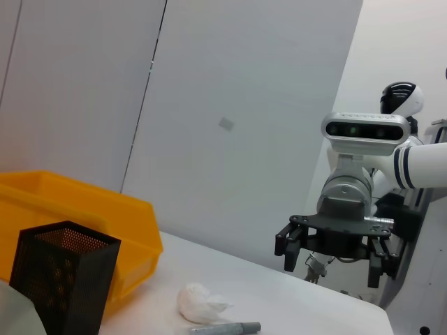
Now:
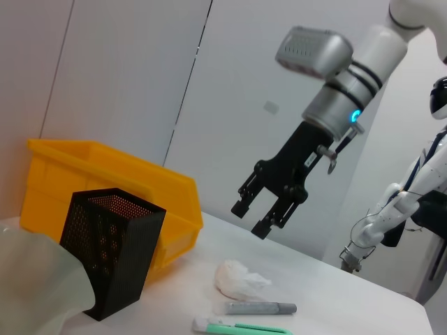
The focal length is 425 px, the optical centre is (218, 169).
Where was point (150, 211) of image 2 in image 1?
[104, 243]
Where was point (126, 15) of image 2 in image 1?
[72, 41]
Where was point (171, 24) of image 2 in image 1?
[120, 46]
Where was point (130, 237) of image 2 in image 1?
[83, 273]
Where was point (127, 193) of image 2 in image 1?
[79, 226]
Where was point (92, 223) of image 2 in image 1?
[42, 261]
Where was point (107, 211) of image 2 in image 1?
[57, 247]
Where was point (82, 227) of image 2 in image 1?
[32, 266]
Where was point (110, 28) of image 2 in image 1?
[55, 55]
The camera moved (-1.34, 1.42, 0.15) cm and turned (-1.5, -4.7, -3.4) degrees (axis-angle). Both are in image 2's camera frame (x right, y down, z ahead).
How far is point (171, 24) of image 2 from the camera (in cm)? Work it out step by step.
Same point in image 1: (120, 46)
Lens distortion: small
Corrected for the turn = (120, 46) rotated by (1.5, 4.7, 3.4) degrees = (163, 31)
Shift in x = 163 - 171 = -8 px, too small to triangulate
Depth ~ 81.9 cm
